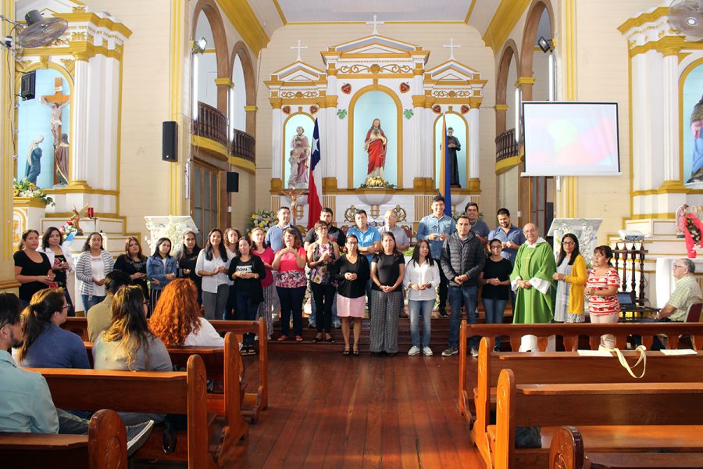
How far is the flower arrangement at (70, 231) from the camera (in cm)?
783.2
